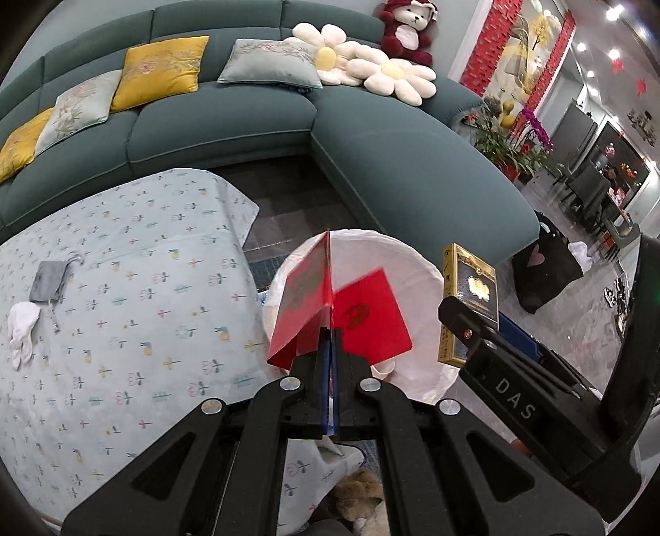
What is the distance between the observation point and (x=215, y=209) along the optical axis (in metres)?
0.357

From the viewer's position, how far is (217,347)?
244 mm

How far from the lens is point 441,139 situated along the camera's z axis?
81.8 cm

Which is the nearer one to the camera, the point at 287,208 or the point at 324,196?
the point at 287,208

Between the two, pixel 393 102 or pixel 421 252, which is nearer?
pixel 421 252

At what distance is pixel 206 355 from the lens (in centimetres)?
23.6

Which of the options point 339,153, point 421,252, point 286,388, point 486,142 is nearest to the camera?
point 286,388

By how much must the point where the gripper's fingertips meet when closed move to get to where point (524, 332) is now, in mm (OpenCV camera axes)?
(144, 13, 14)

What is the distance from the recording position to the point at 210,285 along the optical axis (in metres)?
0.283

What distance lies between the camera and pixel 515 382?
2.70 inches

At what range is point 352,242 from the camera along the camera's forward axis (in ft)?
1.155

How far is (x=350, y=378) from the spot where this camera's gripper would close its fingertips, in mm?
47

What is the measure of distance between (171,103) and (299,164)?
70.7cm

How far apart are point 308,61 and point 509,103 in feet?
6.368

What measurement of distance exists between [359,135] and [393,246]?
518 millimetres

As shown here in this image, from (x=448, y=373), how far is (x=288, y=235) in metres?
0.783

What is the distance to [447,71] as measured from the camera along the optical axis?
3.808 ft

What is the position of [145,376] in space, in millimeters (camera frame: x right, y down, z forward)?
(-200, 118, 202)

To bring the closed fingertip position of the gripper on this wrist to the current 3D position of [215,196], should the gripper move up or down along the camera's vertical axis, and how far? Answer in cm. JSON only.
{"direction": "up", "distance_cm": 15.2}

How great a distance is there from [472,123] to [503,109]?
25.15 inches

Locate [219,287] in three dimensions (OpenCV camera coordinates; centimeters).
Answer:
(-13.4, 2.4, 28.5)

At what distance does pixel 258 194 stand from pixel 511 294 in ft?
4.294

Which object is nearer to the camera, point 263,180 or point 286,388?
point 286,388

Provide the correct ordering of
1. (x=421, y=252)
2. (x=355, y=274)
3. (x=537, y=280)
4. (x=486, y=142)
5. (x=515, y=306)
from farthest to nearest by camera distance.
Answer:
(x=486, y=142) → (x=515, y=306) → (x=537, y=280) → (x=421, y=252) → (x=355, y=274)

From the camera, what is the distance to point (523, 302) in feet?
3.327

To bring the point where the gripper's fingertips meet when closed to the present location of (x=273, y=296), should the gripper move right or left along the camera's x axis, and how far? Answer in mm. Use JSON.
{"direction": "left", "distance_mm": 61}

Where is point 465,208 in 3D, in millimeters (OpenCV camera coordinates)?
(362, -160, 604)
